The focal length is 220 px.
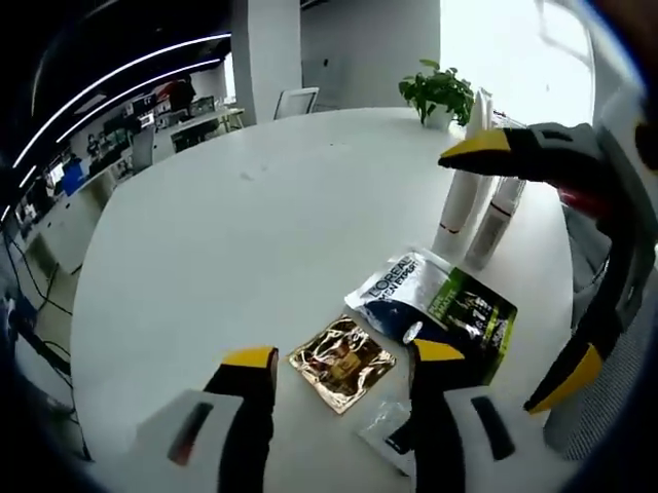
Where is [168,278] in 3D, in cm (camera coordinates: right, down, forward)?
(-20.8, 4.2, 21.3)

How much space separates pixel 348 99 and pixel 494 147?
323.7 centimetres

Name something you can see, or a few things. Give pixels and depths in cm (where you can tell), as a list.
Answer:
- white pillar [265,57]
- white chair [296,102]: 103.5 cm
- round white table [257,236]: 26.5 cm
- potted plant [438,96]: 66.2 cm

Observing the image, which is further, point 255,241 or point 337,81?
point 337,81

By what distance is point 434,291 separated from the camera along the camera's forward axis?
0.194 metres

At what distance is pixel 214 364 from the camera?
0.483 ft

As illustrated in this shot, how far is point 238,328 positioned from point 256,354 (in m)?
0.103

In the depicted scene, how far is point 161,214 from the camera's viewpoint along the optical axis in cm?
32.5

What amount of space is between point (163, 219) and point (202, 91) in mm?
5673

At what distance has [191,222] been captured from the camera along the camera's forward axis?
29.7 cm

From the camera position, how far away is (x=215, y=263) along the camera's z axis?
23.3 cm

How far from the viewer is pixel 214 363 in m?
0.148

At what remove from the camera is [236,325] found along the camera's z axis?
0.177 meters

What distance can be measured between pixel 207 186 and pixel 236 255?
24.7cm

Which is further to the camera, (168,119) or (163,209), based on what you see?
(168,119)

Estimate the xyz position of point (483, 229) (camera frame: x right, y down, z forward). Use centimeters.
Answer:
(15.8, -1.7, 18.7)

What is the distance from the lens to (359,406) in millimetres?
127

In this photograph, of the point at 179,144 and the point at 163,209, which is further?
the point at 179,144
